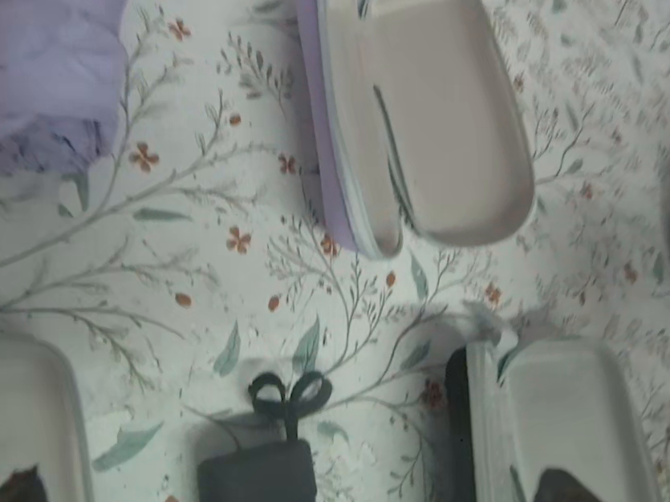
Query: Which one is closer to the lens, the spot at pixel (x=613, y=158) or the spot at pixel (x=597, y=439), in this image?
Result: spot at pixel (x=597, y=439)
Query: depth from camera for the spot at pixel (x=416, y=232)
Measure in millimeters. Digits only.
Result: 338
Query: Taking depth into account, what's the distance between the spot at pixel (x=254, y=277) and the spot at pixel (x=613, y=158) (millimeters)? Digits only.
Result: 366
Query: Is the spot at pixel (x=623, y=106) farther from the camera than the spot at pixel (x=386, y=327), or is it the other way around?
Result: spot at pixel (x=623, y=106)
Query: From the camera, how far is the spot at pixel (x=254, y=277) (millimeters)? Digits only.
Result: 273
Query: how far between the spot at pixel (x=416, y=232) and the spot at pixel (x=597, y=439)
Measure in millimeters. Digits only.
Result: 190
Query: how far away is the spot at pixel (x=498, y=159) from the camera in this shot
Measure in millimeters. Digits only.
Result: 366
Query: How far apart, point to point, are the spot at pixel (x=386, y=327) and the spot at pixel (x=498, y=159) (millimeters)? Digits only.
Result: 139
